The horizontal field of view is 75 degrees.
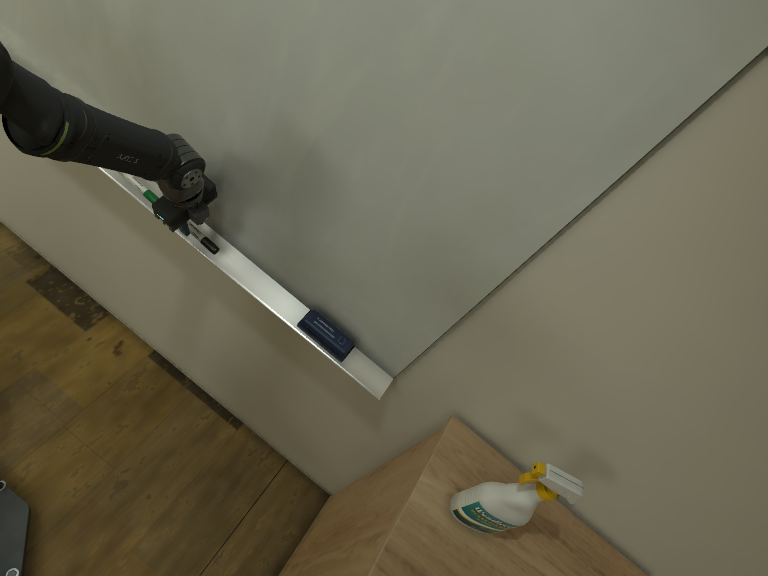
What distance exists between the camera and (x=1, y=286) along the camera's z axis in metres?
1.565

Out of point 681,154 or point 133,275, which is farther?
point 133,275

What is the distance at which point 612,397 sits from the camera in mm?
823

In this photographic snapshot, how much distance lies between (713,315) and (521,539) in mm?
569

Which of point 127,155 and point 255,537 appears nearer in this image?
point 127,155

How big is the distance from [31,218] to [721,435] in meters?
1.822

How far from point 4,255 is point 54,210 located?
0.360 meters

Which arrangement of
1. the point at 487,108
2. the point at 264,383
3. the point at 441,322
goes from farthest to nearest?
the point at 264,383, the point at 441,322, the point at 487,108

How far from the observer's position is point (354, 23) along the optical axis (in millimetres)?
655

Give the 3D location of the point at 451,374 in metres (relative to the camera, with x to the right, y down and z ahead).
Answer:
(0.133, 0.170, 0.990)

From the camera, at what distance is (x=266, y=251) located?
3.405 ft

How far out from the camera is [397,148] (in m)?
0.735

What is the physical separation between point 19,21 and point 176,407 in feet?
3.573

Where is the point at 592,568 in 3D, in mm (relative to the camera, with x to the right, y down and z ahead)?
(414, 557, 999)

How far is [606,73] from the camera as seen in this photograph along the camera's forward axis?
0.548 meters

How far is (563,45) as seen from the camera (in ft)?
1.812

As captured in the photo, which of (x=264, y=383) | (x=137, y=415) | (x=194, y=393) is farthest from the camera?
(x=194, y=393)

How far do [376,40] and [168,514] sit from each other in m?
1.384

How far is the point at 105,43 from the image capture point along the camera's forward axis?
2.983ft

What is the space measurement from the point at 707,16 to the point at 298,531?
158.5 centimetres

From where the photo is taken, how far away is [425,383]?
1049 millimetres

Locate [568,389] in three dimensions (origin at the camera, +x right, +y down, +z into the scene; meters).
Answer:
(0.316, 0.174, 0.860)

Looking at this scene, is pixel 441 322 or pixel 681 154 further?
pixel 441 322
